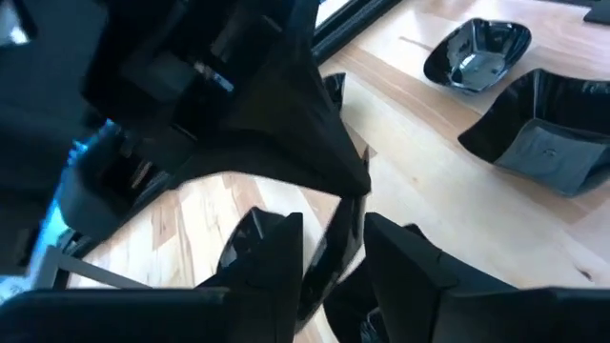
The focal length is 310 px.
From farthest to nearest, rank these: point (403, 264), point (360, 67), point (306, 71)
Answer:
point (360, 67), point (306, 71), point (403, 264)

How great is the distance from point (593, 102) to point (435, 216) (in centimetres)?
13.1

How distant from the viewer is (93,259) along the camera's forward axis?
48.5cm

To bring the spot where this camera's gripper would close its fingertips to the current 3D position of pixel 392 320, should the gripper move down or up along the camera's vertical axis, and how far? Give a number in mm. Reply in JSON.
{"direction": "down", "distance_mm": 20}

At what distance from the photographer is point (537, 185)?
0.217 m

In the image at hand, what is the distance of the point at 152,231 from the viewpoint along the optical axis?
0.443 meters

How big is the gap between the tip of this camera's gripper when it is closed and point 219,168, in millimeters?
47

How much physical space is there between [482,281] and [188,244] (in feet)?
1.235

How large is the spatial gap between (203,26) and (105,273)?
293 millimetres

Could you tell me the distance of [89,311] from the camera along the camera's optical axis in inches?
1.39

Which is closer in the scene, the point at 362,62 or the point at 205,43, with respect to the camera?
the point at 205,43

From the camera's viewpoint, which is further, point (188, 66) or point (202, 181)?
point (202, 181)

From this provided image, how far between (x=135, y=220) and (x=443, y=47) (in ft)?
1.600

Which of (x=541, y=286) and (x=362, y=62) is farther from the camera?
(x=362, y=62)

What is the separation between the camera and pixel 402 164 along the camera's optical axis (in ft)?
0.942

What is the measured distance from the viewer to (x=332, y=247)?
12.9cm

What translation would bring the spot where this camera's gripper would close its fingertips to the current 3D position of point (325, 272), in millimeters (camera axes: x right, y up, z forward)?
(-3, -21, 17)

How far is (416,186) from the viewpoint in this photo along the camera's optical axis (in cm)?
26.6

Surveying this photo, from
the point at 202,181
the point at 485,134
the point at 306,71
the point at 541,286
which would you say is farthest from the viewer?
the point at 202,181

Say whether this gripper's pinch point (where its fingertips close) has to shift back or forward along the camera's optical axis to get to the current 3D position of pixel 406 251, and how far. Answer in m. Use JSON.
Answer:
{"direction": "back", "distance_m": 0.035}

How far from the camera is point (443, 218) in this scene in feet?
0.782

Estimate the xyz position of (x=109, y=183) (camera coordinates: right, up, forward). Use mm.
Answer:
(-77, -3, 118)

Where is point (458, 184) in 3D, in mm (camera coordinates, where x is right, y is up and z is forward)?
(122, -8, 247)

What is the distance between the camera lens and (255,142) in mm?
111

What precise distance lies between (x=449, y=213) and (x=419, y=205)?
24 mm

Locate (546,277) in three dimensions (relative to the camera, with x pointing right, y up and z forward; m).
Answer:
(0.145, -0.063, 0.185)

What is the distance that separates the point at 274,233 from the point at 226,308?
5.1cm
